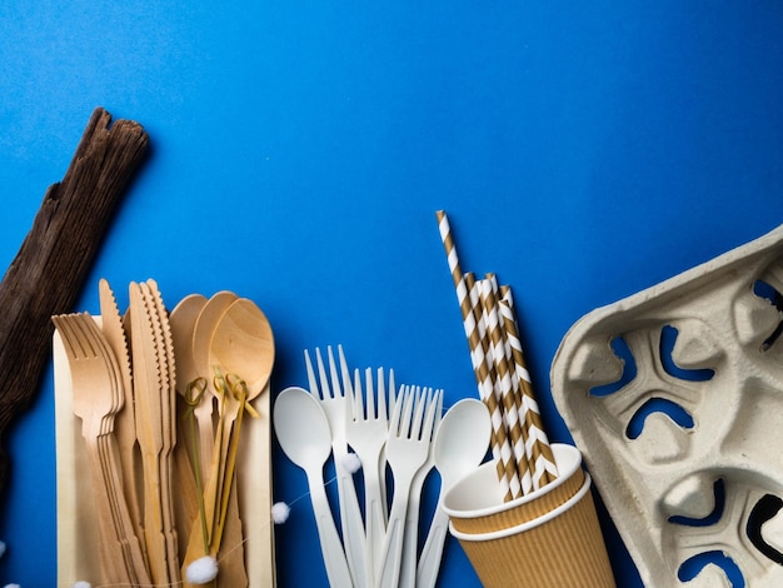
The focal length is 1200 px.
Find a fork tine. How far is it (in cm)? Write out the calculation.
Position in the image: (334, 373)
Endpoints: (330, 345), (337, 397)
Apparent size = sqrt((337 - 330)**2 + (397 - 345)**2) = 52 px
Physical size ~ 3.1 cm
Depth = focal length * physical size / apparent size = 1200 * 3.1 / 52 = 71.5 cm
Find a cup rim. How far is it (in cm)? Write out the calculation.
Position in the image: (527, 523)
Endpoints: (459, 539), (589, 488)
Apparent size = sqrt((589 - 459)**2 + (539 - 488)**2) = 140 px
Physical size ~ 7.5 cm
Depth = focal length * physical size / apparent size = 1200 * 7.5 / 140 = 64.3 cm
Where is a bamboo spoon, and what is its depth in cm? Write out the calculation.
Position in the image: (242, 360)
Endpoints: (219, 541), (249, 300)
Apparent size = sqrt((249 - 219)**2 + (541 - 300)**2) = 243 px
Physical size ~ 14.1 cm
Depth = focal length * physical size / apparent size = 1200 * 14.1 / 243 = 69.6 cm
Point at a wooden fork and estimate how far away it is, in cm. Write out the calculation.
Position in the image: (100, 443)
Endpoints: (78, 315), (125, 581)
Apparent size = sqrt((125 - 78)**2 + (581 - 315)**2) = 270 px
Physical size ~ 15.1 cm
Depth = focal length * physical size / apparent size = 1200 * 15.1 / 270 = 67.1 cm
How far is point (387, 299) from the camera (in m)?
0.714
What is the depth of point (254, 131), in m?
0.725
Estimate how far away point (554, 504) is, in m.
0.646
